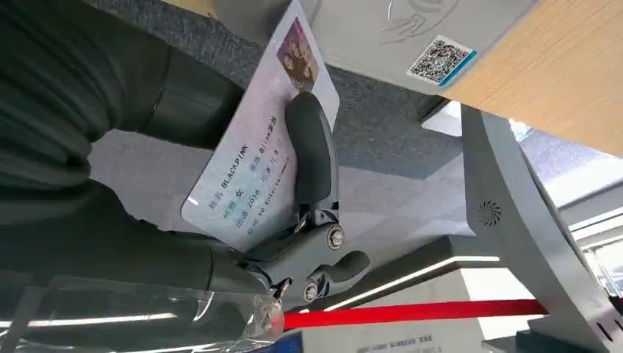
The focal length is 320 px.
farther item, the spot at pixel x=369, y=87 vs the spot at pixel x=438, y=337: spot at pixel x=438, y=337
the spot at pixel x=214, y=52 camera depth (m): 1.03
camera-to-spot at pixel x=429, y=293 distance (m): 3.20
sensor-to-spot at pixel x=480, y=284 distance (m): 2.96
the spot at pixel x=434, y=294 distance from viewpoint (m): 3.15
camera-to-spot at pixel x=450, y=255 distance (m): 3.04
